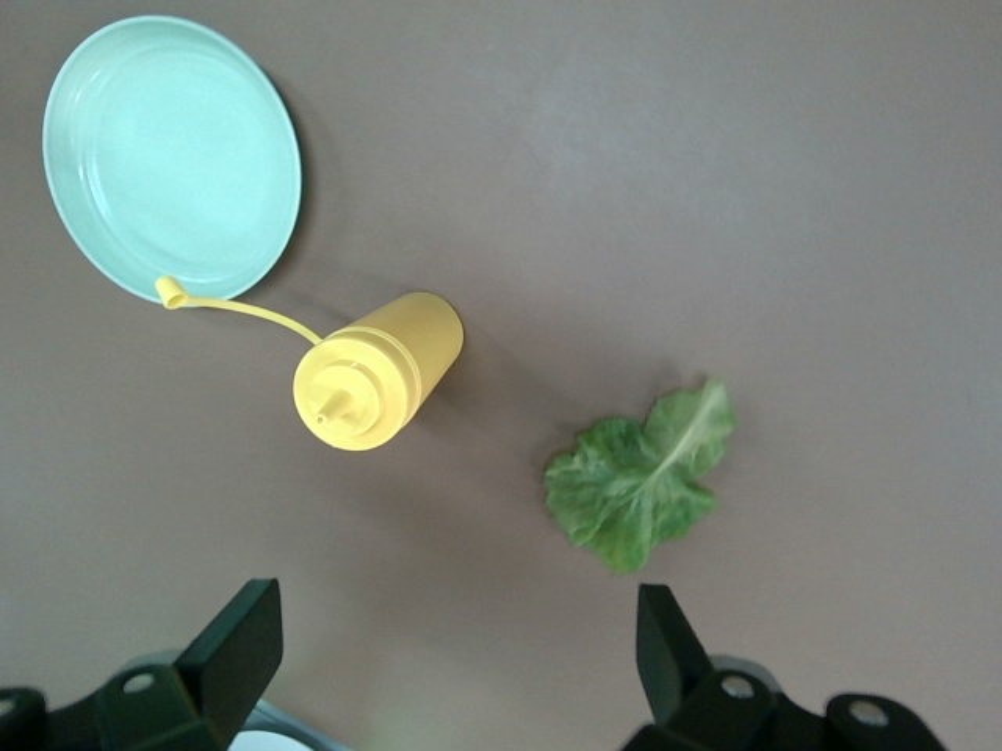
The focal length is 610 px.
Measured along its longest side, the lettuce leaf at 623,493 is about 0.159 m.
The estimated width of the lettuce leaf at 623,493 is 0.107 m.
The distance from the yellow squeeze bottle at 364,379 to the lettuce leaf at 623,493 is 0.246 m.
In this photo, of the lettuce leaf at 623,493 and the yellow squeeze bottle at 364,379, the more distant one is the lettuce leaf.
